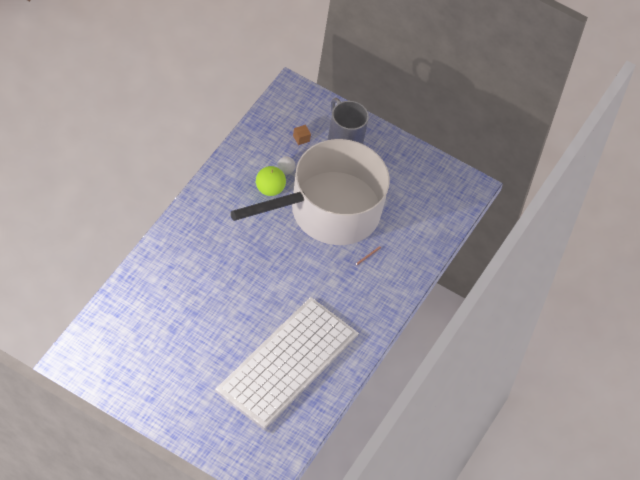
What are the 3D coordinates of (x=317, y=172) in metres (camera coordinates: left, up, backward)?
(0.005, 0.147, -3.977)

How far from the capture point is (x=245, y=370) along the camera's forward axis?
144.57 inches

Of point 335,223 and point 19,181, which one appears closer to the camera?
point 335,223

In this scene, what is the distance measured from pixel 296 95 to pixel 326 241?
405 millimetres

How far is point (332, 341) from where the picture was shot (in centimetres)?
373.6

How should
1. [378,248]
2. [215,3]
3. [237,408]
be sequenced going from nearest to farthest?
[237,408] → [378,248] → [215,3]

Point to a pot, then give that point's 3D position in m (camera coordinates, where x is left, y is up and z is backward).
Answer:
[334, 192], at (-0.032, 0.103, -3.962)

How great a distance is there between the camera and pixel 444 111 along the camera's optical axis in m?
4.312

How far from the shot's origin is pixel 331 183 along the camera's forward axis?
13.041ft

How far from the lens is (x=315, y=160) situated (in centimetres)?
393.5

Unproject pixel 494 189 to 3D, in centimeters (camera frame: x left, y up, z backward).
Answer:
(-38.5, 11.1, -401.7)

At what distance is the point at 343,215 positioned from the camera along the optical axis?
3.793 metres

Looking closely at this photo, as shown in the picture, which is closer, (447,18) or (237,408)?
(237,408)

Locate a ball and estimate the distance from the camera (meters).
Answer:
[286,165], 3.950 meters

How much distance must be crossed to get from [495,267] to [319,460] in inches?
54.03

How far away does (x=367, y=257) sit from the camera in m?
3.875

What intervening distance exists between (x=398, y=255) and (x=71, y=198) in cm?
128.8

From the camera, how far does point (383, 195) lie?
391.0 centimetres

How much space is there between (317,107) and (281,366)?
69.1 cm
